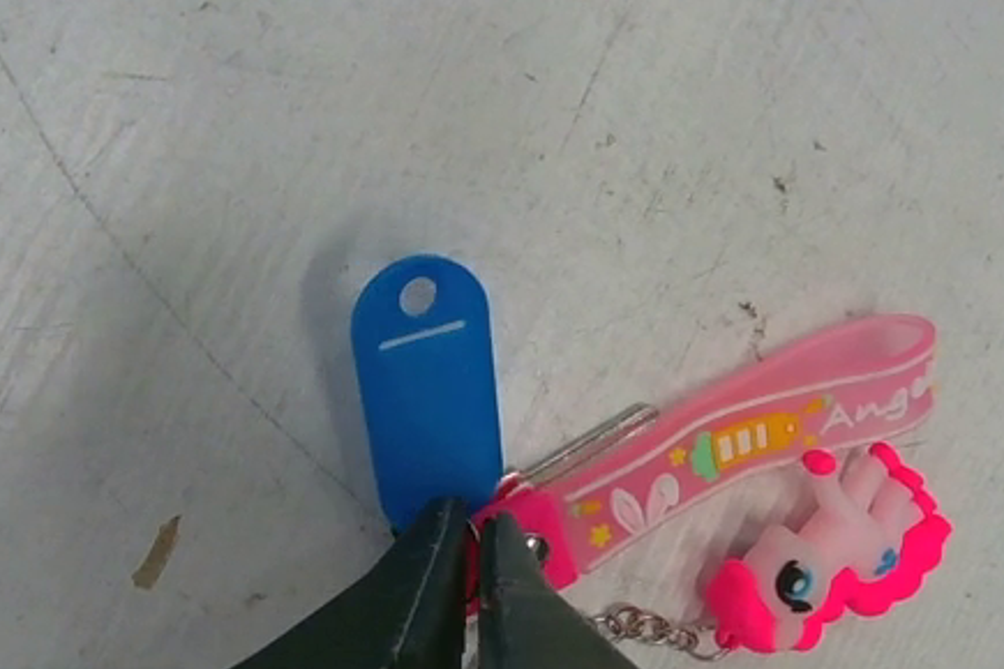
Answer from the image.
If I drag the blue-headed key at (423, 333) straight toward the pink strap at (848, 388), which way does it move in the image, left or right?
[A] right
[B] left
A
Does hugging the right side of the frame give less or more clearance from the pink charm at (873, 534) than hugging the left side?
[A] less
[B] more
A
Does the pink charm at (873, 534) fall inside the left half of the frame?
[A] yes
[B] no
B
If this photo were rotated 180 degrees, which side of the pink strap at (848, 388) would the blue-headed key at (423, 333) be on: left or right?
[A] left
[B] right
B
